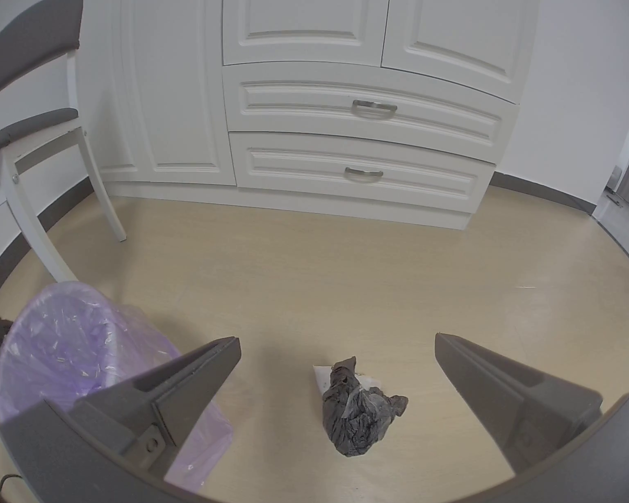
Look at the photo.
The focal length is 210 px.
If I'm looking through this camera, how far away is the surface at (242,316) in centimetres? Use a full sentence. Answer: Along the camera's viewing axis, the surface at (242,316) is 42.8 centimetres out.
What's the depth of the surface at (153,215) in this frame in centimetres? Use a full sentence. Answer: The picture puts the surface at (153,215) at a depth of 69.3 centimetres.
Is the surface at (245,52) less than 30 centimetres away from where the picture was taken? (yes/no) Answer: No
Who is nearer to the camera, the surface at (376,148) or the surface at (267,201)? Use a full sentence. Answer: Of the surface at (376,148) and the surface at (267,201), the one in front from the camera's view is the surface at (376,148).
Quick one: depth of the surface at (352,411) in centimetres? Use a full sentence. Answer: Judging by eye, the surface at (352,411) is 18.6 centimetres from the camera.
what is distance of the surface at (459,203) to the camera
(Unit: centimetres) Use a full sentence. Answer: From the viewpoint of this photo, the surface at (459,203) is 57.0 centimetres away.
Estimate, in the real 3D scene, the distance from the surface at (376,148) to the surface at (153,215). (Unit: centimetres) Use a full sentence. Answer: The real-world distance between the surface at (376,148) and the surface at (153,215) is approximately 81.1 centimetres.
